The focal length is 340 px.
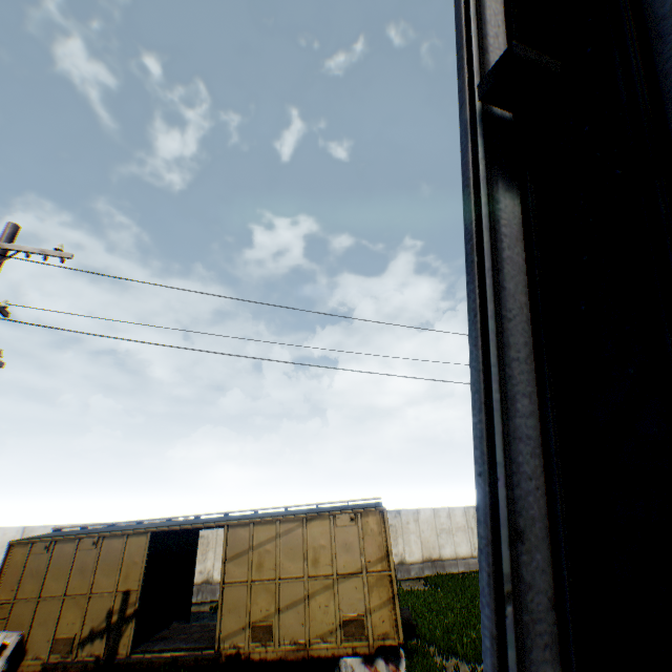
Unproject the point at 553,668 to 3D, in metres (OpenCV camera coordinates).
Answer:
(0.88, 1.34, 1.36)

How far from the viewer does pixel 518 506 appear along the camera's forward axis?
4.77 feet

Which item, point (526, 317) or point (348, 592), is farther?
point (348, 592)

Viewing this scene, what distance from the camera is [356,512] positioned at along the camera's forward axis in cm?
1049

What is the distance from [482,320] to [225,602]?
12.0 metres

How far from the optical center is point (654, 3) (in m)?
1.41

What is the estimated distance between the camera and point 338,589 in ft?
31.6

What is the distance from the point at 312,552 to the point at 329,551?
51cm

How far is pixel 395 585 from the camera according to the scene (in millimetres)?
9430

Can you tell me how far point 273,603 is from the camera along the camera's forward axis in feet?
31.8

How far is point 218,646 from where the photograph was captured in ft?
30.7

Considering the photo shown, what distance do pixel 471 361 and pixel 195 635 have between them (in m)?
13.7

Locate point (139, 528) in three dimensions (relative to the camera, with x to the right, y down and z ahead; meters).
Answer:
(-6.54, 6.40, 11.16)

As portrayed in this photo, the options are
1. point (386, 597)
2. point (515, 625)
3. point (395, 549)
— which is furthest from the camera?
point (395, 549)

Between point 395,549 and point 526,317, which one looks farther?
point 395,549

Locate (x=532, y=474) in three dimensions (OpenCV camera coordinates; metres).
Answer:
(0.89, 0.62, 1.51)

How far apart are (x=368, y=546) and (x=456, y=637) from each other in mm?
5174

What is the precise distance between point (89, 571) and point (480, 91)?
602 inches

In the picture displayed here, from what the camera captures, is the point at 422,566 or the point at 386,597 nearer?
the point at 386,597

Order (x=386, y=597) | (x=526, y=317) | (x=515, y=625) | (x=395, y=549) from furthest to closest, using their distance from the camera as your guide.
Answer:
(x=395, y=549)
(x=386, y=597)
(x=526, y=317)
(x=515, y=625)

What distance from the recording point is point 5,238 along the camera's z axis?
645 cm

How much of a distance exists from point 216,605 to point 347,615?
1004cm

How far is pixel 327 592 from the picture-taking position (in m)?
9.62
